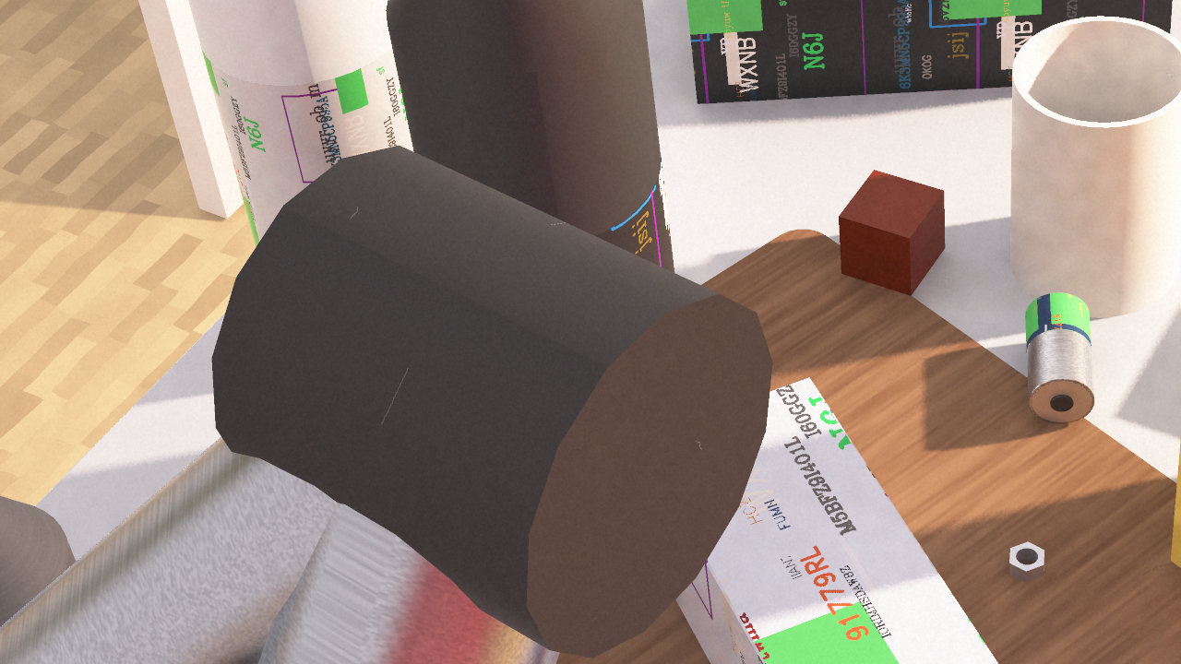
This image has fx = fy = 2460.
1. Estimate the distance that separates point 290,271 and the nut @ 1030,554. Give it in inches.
16.2 inches
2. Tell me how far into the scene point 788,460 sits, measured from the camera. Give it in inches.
35.4 inches
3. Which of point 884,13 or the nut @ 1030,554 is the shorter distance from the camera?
the nut @ 1030,554
